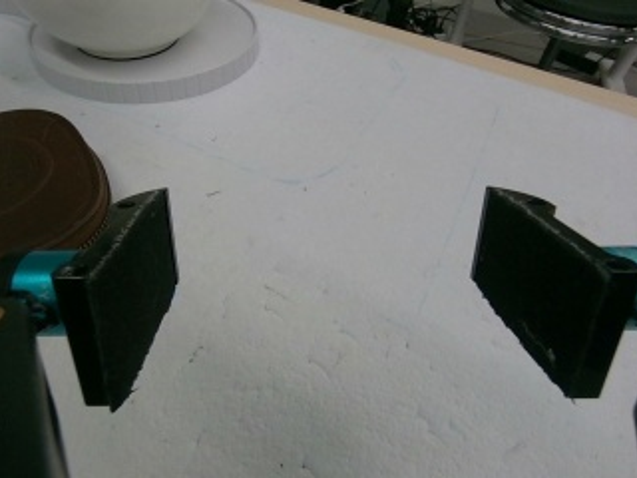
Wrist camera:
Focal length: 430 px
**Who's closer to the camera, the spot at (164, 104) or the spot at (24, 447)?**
It looks like the spot at (24, 447) is nearer.

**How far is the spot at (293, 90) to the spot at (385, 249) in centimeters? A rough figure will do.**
It's about 15 cm.

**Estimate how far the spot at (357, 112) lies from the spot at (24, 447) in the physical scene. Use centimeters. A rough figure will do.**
Just about 27 cm.

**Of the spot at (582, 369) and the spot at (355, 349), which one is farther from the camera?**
the spot at (355, 349)

